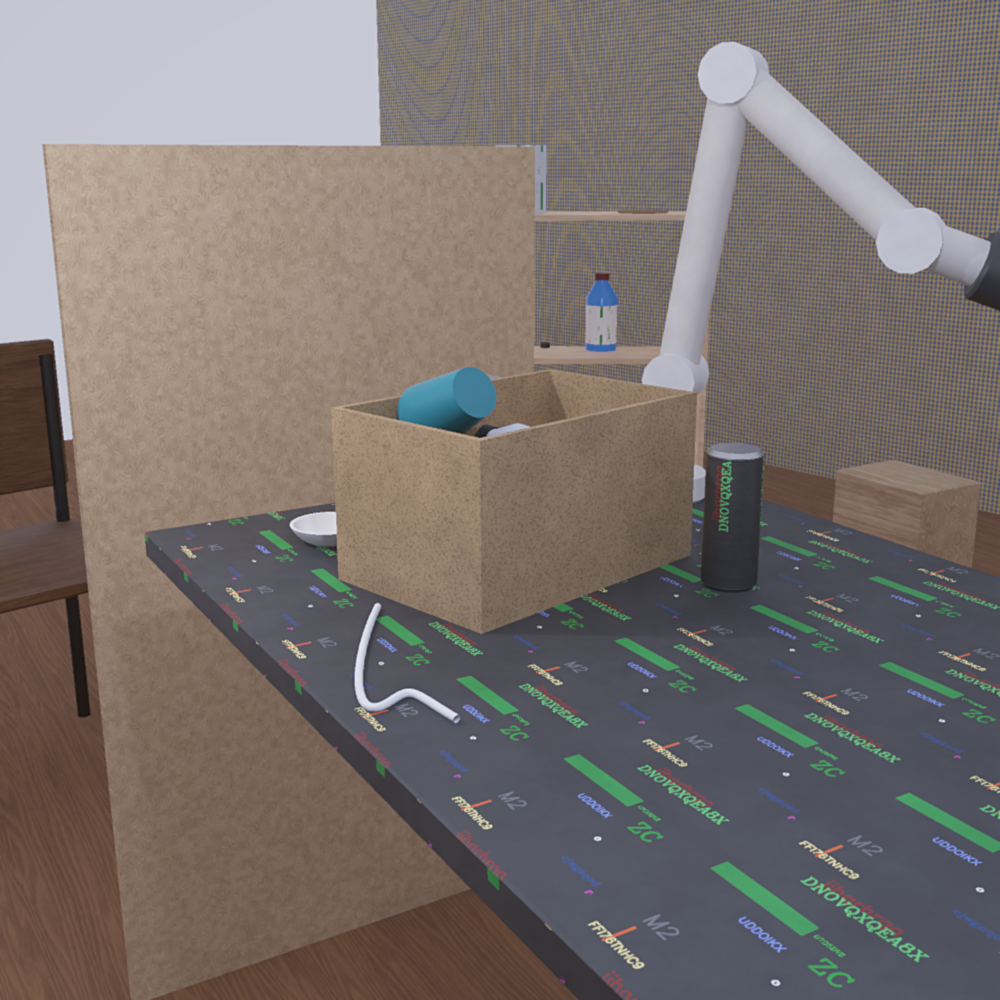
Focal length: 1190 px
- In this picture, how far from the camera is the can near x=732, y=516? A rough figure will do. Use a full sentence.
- The can near x=732, y=516 is at a depth of 43 inches.
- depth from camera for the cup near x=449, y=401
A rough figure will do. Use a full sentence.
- The cup near x=449, y=401 appears at a camera distance of 43 inches.
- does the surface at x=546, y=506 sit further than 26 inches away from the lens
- Yes
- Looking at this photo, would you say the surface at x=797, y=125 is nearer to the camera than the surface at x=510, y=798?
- No
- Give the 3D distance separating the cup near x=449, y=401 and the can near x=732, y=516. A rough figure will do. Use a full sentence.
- The distance of the cup near x=449, y=401 from the can near x=732, y=516 is about 11 inches.
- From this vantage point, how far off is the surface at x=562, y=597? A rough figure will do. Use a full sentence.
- From where the picture was taken, the surface at x=562, y=597 is about 43 inches away.
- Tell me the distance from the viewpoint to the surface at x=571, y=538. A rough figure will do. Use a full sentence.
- The camera sees the surface at x=571, y=538 at a depth of 43 inches.
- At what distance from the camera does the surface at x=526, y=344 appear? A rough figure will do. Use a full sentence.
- The surface at x=526, y=344 appears at a camera distance of 72 inches.
